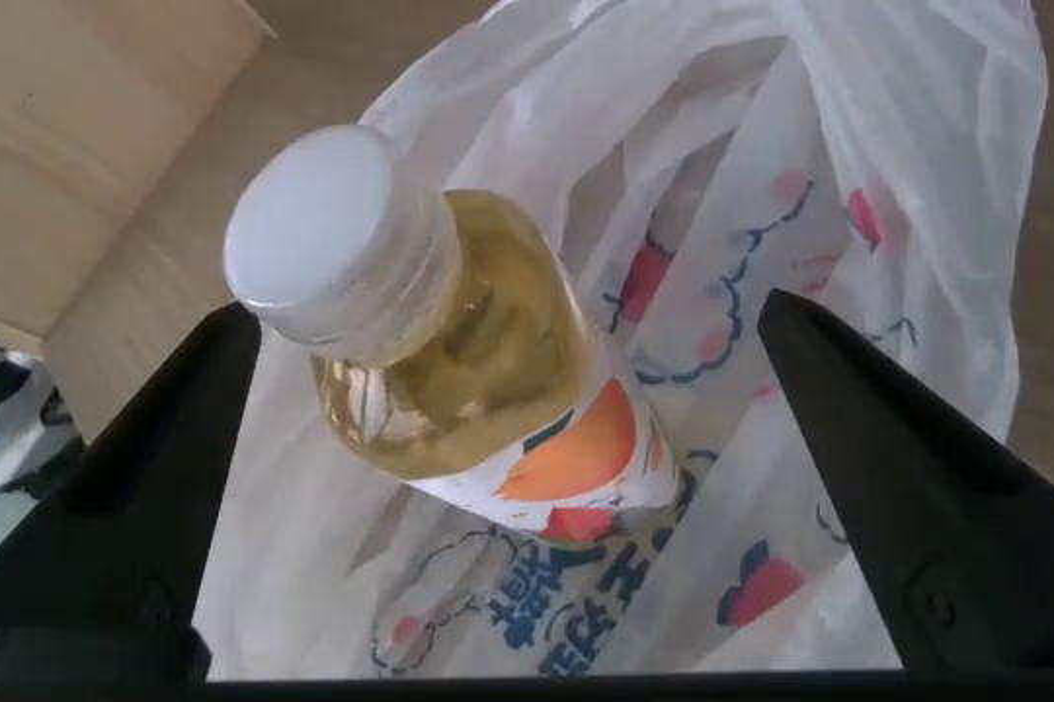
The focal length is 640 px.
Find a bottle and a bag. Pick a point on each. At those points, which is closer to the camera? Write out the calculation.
Bottle: pixel (481, 396), depth ~ 12.8 cm
Bag: pixel (740, 147), depth ~ 26.5 cm
Comparison: 12.8 < 26.5
Answer: bottle
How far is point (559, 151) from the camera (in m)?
0.274
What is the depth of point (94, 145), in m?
0.508
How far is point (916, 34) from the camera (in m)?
0.174
